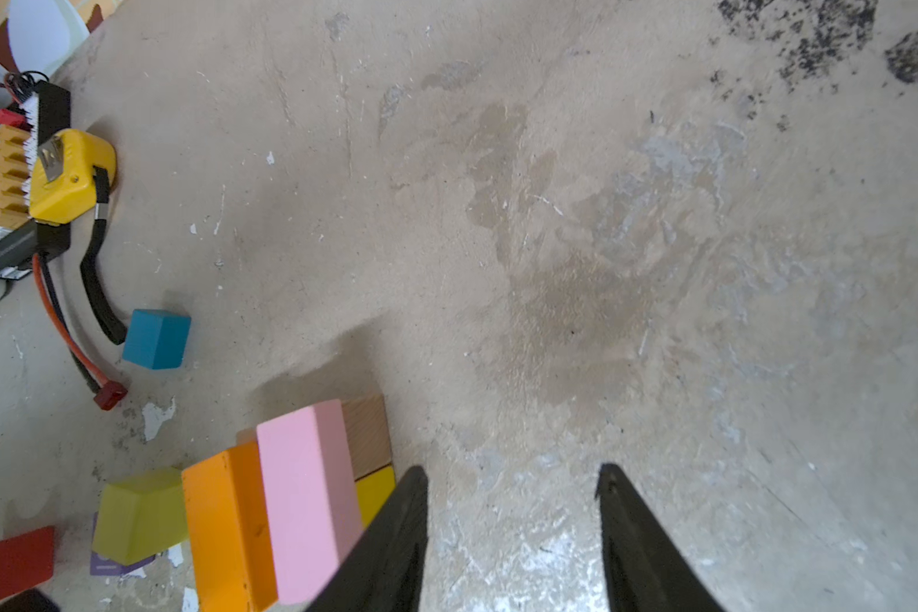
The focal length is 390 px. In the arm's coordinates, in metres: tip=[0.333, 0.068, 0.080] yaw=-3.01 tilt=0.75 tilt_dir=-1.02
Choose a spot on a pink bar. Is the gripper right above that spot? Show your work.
Pink bar: pixel (312, 508)
Going straight down, the gripper lands at: (567, 433)
Gap right in the image ~ -0.084 m
Gap up in the image ~ -0.021 m
Image right, in the arm's axes = (cos(yaw), sin(yaw)) = (cos(-3.01), sin(-3.01)) = (-0.991, -0.131)
Image up, in the arm's axes = (-sin(yaw), cos(yaw)) = (0.131, -0.991)
Move = gap right * image right + gap up * image up = -0.084 * (-0.991, -0.131) + (-0.021) * (0.131, -0.991) = (0.080, 0.032) m
New position = tip + move = (0.333, 0.068) + (0.080, 0.032) = (0.413, 0.100) m
Length of the move = sqrt(0.080**2 + 0.032**2) = 0.086 m
Lined up (within 0.02 m)? 0.086 >= 0.02, so no
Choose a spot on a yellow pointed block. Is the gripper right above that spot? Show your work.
Yellow pointed block: pixel (142, 518)
Going straight down, the gripper lands at: (567, 433)
Gap right in the image ~ -0.206 m
Gap up in the image ~ -0.044 m
Image right, in the arm's axes = (cos(yaw), sin(yaw)) = (cos(-3.01), sin(-3.01)) = (-0.991, -0.131)
Image up, in the arm's axes = (-sin(yaw), cos(yaw)) = (0.131, -0.991)
Move = gap right * image right + gap up * image up = -0.206 * (-0.991, -0.131) + (-0.044) * (0.131, -0.991) = (0.198, 0.071) m
New position = tip + move = (0.333, 0.068) + (0.198, 0.071) = (0.531, 0.139) m
Length of the move = sqrt(0.198**2 + 0.071**2) = 0.210 m
Lined up (within 0.02 m)? 0.210 >= 0.02, so no
